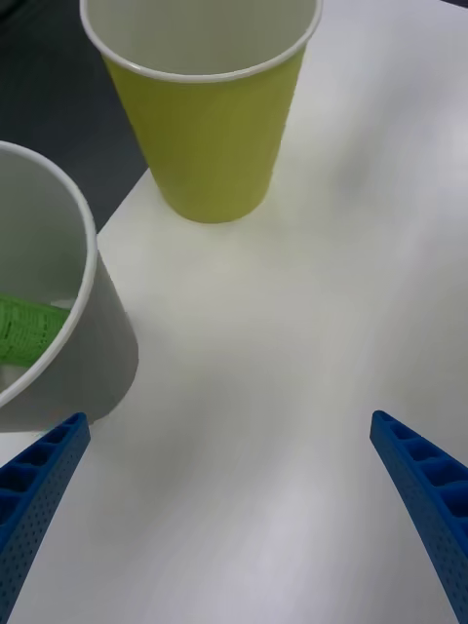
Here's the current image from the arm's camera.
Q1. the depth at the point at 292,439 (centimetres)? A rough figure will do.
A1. It's 41 centimetres away.

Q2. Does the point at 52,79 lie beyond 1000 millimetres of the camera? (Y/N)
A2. Y

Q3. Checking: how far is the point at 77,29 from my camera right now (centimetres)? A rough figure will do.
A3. I'd estimate 180 centimetres.

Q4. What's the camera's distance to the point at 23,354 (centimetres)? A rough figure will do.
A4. Its depth is about 34 centimetres.

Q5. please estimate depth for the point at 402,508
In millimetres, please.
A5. The depth is 388 millimetres.

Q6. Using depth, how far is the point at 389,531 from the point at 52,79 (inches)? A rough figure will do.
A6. My estimate is 81 inches.

